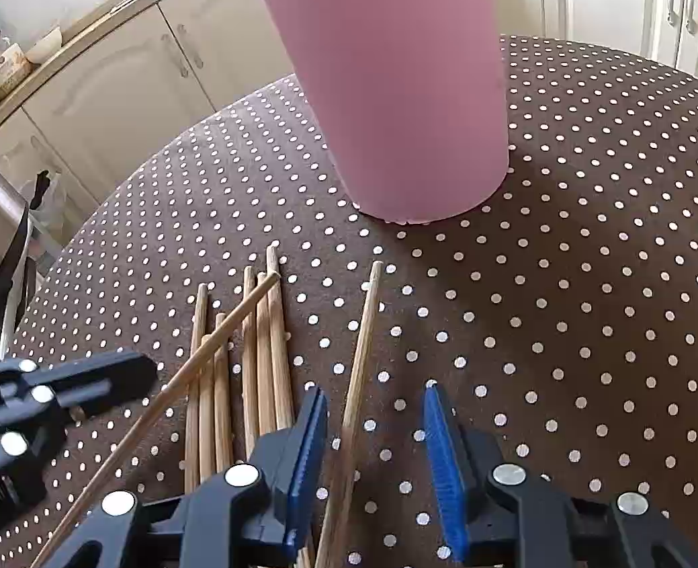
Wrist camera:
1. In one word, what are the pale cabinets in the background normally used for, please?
Storage
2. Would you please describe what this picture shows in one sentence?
A gripper with blue-lined fingers is positioned around a thin wooden stick on a brown surface with white polka dots, with more sticks to the left, a pink cup behind, and pale cabinets in the background.
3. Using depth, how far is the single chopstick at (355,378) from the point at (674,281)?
about 5.2 in
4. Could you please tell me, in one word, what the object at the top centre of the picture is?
Cup
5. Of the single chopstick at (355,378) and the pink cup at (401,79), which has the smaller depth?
the pink cup
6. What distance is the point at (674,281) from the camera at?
about 5.0 in
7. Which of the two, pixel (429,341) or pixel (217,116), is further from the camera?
pixel (217,116)
